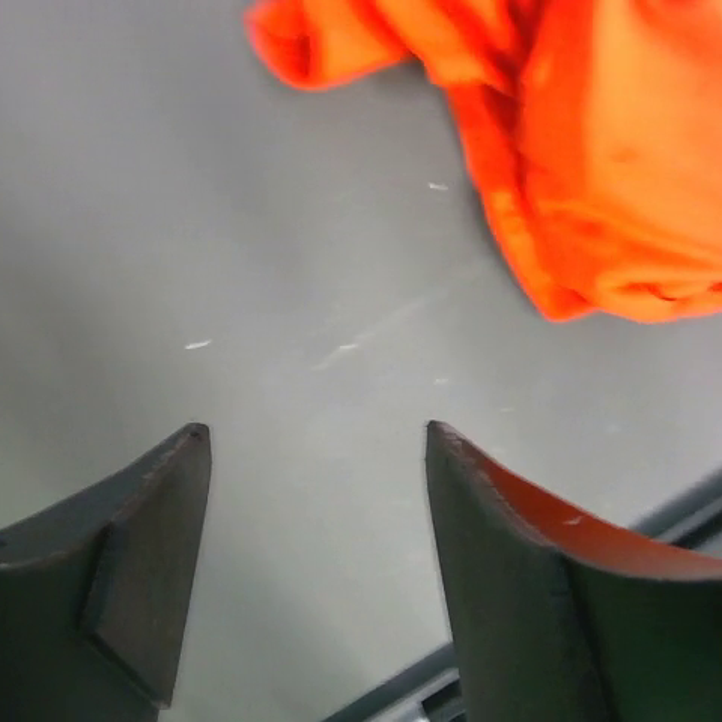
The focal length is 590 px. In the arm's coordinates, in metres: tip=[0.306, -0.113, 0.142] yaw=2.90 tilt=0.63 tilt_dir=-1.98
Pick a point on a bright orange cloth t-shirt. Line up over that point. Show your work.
Bright orange cloth t-shirt: at (623, 121)
Spot straight below the gripper: (284, 336)
Error right in the image ≈ 0.117 m
Error up in the image ≈ 0.086 m
Image right, in the arm's axes = (cos(yaw), sin(yaw)) = (cos(2.90), sin(2.90)) = (-0.971, 0.239)
Image up, in the arm's axes = (-sin(yaw), cos(yaw)) = (-0.239, -0.971)
Move = error right * image right + error up * image up = 0.117 * (-0.971, 0.239) + 0.086 * (-0.239, -0.971) = (-0.134, -0.056) m
Target = tip + move = (0.306, -0.113) + (-0.134, -0.056) = (0.172, -0.169) m
Length of the move = sqrt((-0.134)^2 + (-0.056)^2) = 0.145 m
Lined up already (within 0.02 m)? 0.145 >= 0.02, so no
